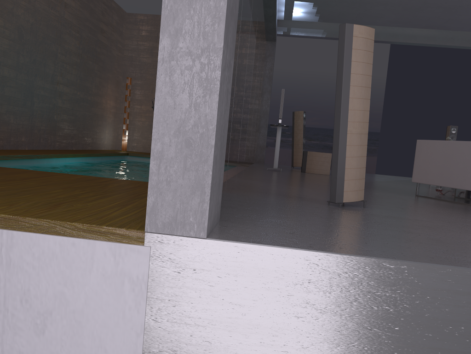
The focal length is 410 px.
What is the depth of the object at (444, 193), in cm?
592.4
